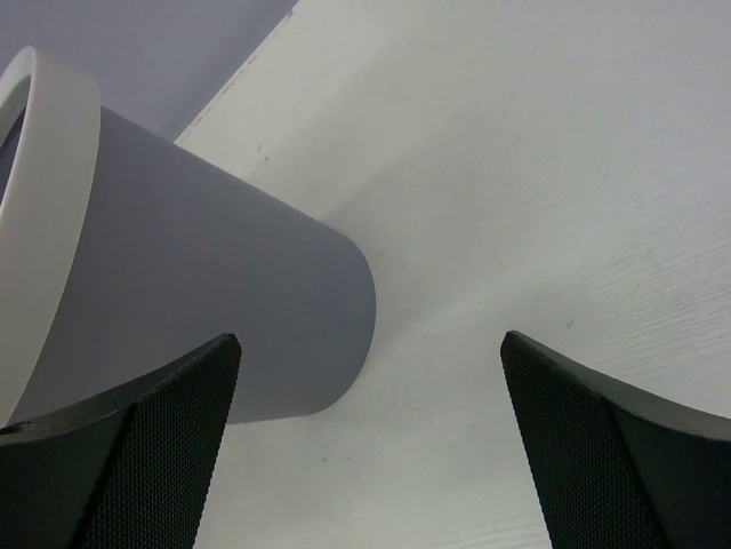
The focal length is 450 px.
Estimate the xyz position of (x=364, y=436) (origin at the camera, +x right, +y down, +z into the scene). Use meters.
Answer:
(-0.008, 0.131, 0.380)

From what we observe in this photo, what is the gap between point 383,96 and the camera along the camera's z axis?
45.6cm

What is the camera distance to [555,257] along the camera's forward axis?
309 millimetres

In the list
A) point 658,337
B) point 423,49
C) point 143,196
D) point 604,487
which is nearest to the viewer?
point 604,487

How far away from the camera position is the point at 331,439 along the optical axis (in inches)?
15.85

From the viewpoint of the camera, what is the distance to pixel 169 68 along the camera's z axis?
68.7 cm

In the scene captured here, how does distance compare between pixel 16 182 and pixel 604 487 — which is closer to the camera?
pixel 604 487

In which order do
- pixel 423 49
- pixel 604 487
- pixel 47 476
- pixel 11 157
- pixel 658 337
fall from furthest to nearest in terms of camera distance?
pixel 423 49, pixel 11 157, pixel 658 337, pixel 604 487, pixel 47 476

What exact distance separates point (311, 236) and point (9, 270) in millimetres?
207

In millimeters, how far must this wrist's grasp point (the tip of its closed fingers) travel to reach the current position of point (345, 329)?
220

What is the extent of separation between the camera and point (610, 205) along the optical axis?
0.961ft

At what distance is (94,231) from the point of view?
210 mm

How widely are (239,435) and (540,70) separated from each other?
45.6cm

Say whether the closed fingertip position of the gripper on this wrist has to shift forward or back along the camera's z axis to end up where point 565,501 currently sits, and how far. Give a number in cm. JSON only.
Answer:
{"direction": "back", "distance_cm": 4.7}

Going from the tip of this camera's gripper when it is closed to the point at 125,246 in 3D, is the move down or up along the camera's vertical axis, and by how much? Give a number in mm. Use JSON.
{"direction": "up", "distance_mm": 36}

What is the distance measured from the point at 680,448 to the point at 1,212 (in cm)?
23.4

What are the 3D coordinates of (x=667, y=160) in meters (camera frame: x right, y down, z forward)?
(0.183, -0.075, 0.277)

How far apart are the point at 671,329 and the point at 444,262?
164 millimetres

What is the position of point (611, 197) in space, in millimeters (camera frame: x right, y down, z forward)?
(156, -56, 294)

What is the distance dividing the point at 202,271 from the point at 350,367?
166mm

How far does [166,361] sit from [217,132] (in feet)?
1.698

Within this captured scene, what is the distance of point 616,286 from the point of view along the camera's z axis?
0.281m

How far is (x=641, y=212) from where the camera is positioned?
280 millimetres

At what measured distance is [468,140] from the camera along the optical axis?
0.377m

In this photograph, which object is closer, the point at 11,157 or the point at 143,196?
the point at 143,196

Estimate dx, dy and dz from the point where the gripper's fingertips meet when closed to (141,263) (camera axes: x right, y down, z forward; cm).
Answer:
(-11.9, -2.7, 8.1)
